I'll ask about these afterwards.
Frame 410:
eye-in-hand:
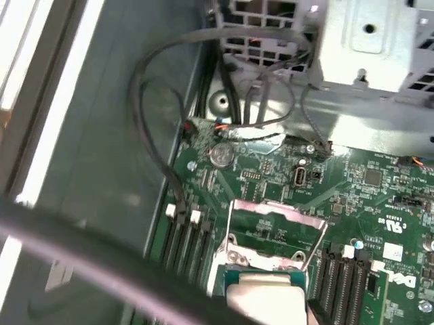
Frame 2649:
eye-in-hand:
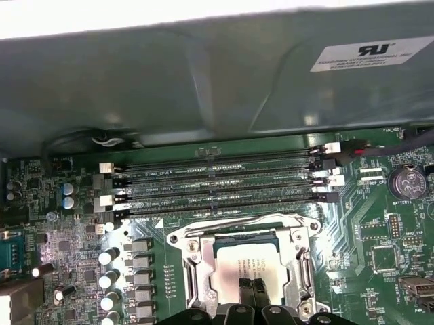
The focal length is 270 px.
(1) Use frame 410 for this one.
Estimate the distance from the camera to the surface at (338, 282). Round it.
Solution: ~20 cm
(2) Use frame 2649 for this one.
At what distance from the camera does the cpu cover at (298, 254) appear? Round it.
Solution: ~17 cm
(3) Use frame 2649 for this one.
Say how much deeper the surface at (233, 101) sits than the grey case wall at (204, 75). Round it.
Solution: ~3 cm
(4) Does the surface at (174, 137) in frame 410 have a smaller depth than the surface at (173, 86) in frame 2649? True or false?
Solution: false
